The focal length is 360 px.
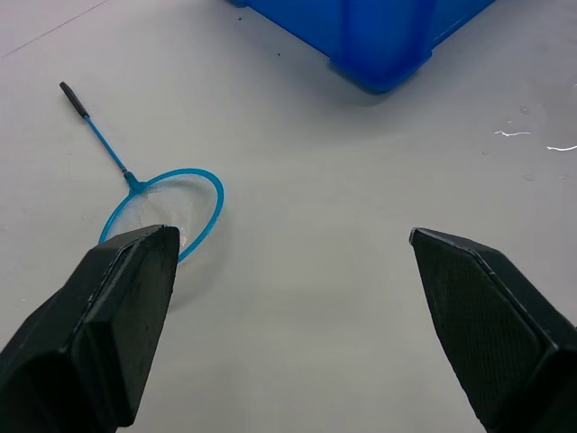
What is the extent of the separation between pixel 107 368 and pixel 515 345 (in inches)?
2.77

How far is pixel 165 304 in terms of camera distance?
8.6cm

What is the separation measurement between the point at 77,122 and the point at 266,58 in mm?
134

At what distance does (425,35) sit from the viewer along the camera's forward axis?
0.586ft

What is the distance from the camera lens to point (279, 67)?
237 millimetres

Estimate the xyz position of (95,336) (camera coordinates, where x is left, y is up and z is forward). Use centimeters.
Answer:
(3.1, -2.0, 5.8)

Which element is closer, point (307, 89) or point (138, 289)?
point (138, 289)

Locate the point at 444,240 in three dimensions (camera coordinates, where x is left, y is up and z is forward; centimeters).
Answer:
(-3.7, -0.6, 8.2)

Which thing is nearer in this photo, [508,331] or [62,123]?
[508,331]

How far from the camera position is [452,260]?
0.077 metres

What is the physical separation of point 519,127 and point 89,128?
0.253 metres

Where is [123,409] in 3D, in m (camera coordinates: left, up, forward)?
(0.030, -0.035, 0.065)

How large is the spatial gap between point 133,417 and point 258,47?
9.62 inches

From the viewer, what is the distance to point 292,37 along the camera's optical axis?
0.251 metres

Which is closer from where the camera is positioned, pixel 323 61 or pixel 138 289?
pixel 138 289

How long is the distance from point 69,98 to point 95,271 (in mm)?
228

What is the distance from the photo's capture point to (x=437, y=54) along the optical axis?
0.219 m

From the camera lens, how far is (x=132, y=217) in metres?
0.183

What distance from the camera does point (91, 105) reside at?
0.242 meters

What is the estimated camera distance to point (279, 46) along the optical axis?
0.248 meters

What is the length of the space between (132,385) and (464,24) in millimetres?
268
